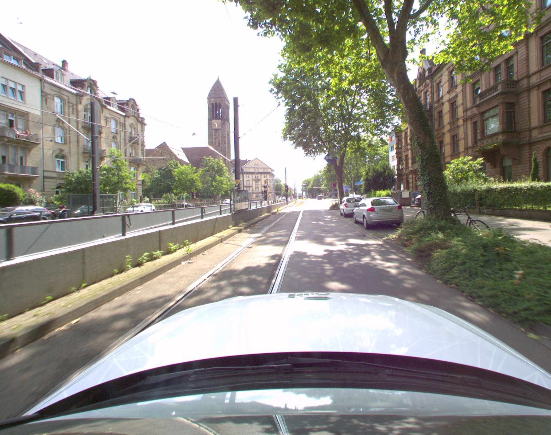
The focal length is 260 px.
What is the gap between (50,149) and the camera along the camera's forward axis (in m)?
34.0

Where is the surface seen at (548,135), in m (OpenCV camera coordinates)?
(17.63, -5.14, 14.39)

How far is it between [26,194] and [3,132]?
6.94 meters

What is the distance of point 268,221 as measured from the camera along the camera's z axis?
16779 mm

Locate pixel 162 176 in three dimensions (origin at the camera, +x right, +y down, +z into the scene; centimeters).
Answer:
(-2870, -1066, 7040)

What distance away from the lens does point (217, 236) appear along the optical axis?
33.2 ft

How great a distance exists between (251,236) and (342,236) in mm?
3569

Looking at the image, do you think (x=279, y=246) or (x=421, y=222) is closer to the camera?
(x=421, y=222)

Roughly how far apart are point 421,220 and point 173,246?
7098 millimetres

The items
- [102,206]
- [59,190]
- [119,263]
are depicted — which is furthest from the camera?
[59,190]

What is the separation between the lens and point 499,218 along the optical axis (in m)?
11.0

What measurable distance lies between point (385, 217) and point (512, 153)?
47.9ft

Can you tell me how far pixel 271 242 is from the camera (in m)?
8.87

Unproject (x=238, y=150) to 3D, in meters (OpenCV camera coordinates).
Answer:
(-1.99, -3.72, 14.48)

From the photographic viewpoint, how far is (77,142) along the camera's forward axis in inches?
1475

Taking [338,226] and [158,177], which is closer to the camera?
[338,226]

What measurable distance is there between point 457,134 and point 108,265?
30.9 m

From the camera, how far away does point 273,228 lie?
1307 centimetres

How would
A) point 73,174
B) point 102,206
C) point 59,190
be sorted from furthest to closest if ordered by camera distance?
point 59,190, point 73,174, point 102,206

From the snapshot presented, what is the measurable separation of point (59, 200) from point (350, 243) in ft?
107

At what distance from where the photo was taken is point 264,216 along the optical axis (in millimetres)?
19386

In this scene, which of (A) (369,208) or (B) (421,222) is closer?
(B) (421,222)

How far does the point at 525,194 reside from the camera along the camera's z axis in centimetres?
1032
